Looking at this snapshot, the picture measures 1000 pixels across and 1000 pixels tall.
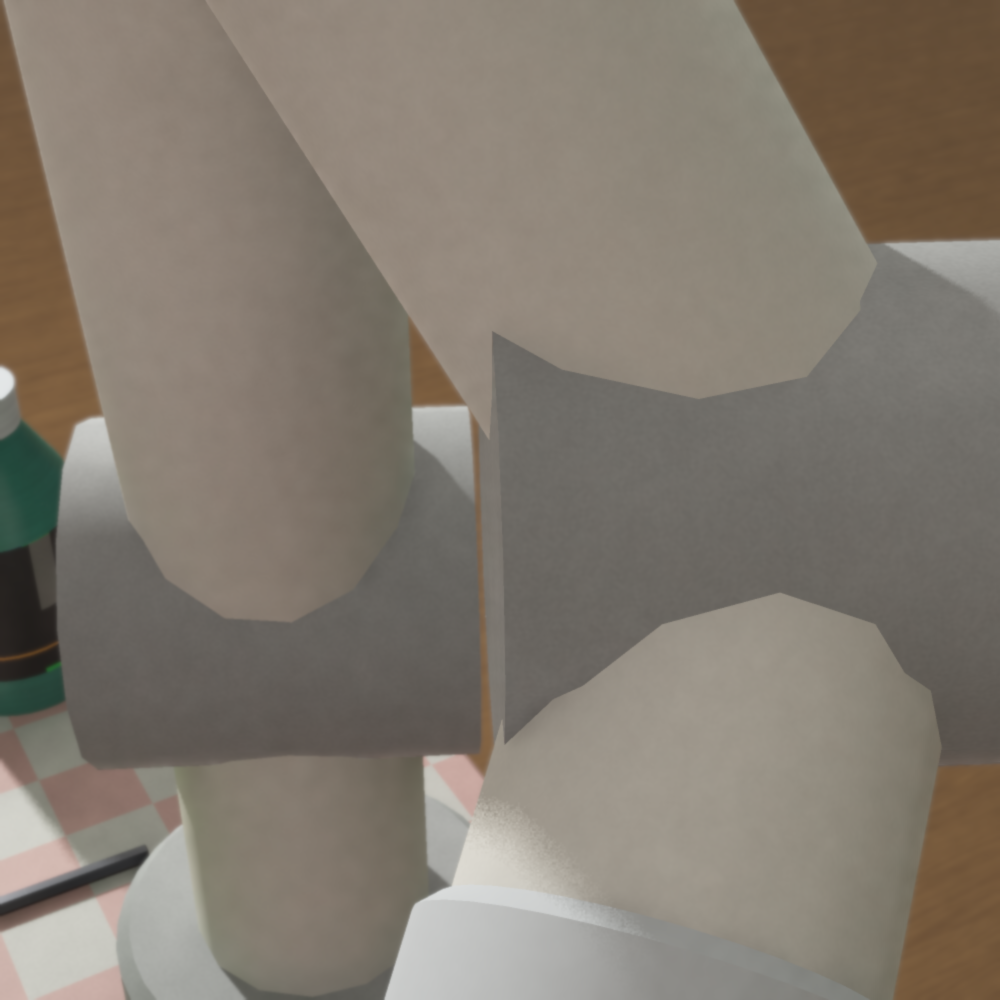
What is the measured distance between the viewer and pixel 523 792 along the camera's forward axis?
0.708ft

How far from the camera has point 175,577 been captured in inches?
13.35

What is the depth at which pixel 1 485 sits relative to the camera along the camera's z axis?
51.2cm

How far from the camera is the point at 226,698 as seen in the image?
347mm

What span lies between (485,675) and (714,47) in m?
1.706

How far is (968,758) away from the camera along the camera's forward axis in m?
0.244

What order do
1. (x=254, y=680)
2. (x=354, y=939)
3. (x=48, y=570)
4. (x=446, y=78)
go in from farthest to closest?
(x=48, y=570), (x=354, y=939), (x=254, y=680), (x=446, y=78)

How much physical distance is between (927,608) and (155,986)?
0.882 feet

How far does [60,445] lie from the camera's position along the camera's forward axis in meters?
2.306

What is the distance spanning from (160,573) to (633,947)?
0.174m

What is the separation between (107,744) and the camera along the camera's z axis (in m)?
0.356

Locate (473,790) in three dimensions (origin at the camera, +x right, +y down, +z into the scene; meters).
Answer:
(-0.008, 0.092, 0.525)

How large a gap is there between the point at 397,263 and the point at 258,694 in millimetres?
146

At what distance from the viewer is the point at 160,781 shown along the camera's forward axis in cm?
52.8

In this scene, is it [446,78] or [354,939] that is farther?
[354,939]

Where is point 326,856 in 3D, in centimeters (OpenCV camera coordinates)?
(-4.1, 8.3, 39.0)

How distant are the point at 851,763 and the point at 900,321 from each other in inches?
2.33

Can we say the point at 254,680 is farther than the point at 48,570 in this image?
No

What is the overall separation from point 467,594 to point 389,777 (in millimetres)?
66

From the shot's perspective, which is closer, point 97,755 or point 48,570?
point 97,755

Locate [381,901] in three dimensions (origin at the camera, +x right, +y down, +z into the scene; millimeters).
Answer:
(-29, 98, 408)

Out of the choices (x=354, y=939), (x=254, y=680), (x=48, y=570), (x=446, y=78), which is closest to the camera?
(x=446, y=78)

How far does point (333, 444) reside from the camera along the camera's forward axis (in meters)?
0.309
